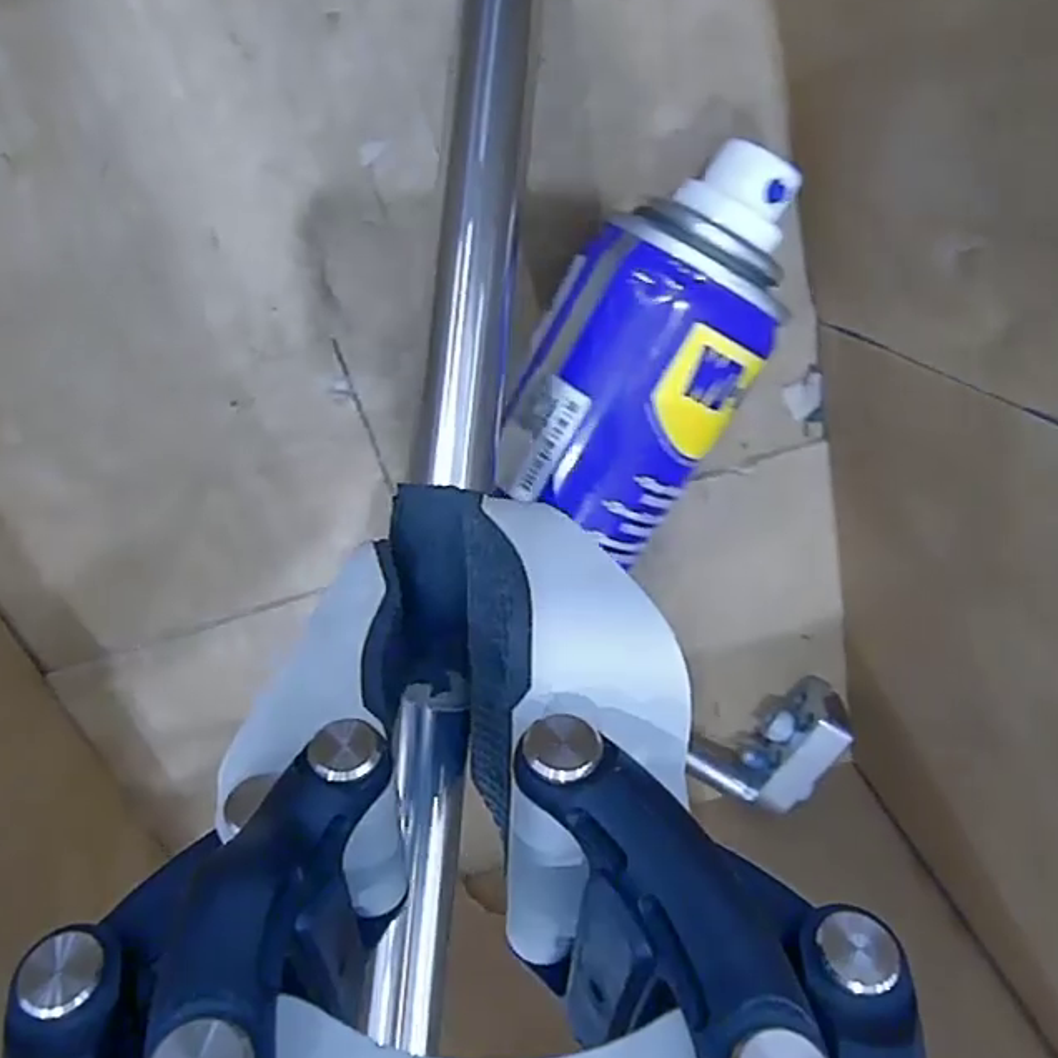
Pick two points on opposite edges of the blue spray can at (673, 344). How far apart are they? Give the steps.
Real span ≈ 4.2 cm
Edge pixels: (564, 279), (749, 389)
Span in pixels = √((749 − 564)² + (389 − 279)²) = 215 px
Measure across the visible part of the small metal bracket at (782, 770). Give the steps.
Real span ≈ 2.5 cm
Edge pixels: (757, 723), (800, 804)
Span in pixels = √((800 − 757)² + (804 − 723)²) = 92 px
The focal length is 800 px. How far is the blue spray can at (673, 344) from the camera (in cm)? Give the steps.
Depth = focal length × real span ÷ span in pixels = 800 × 4.2 ÷ 215 = 15.6 cm
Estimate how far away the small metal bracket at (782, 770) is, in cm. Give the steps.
Depth = focal length × real span ÷ span in pixels = 800 × 2.5 ÷ 92 = 21.7 cm
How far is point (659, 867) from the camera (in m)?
0.077
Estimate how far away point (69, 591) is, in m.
0.209
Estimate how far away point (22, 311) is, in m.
0.178
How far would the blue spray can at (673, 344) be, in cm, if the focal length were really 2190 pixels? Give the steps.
Depth = focal length × real span ÷ span in pixels = 2190 × 4.2 ÷ 215 = 42.8 cm
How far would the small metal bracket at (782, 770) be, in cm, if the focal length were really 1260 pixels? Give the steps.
Depth = focal length × real span ÷ span in pixels = 1260 × 2.5 ÷ 92 = 34.2 cm
